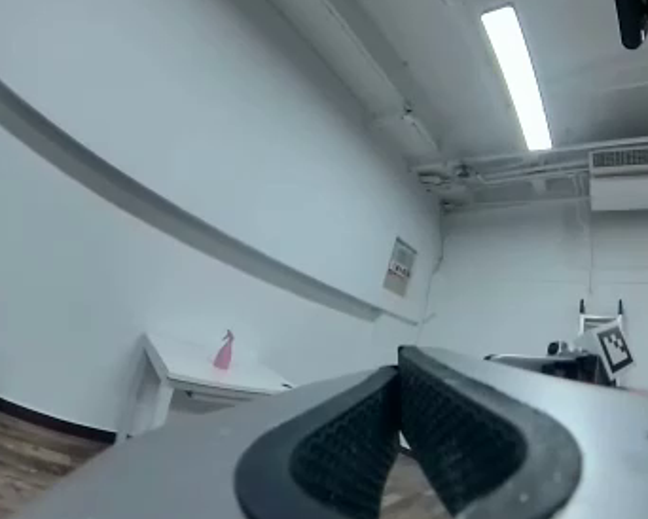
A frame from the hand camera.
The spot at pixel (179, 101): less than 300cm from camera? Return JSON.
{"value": true}
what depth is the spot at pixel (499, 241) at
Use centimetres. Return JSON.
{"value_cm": 293.6}
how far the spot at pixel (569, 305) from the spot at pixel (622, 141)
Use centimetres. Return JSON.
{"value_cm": 163.3}
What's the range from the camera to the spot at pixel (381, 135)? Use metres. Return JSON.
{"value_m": 2.627}
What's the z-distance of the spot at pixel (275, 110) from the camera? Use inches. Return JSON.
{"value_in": 74.4}
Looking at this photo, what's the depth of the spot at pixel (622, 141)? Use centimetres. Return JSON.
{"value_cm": 132.3}
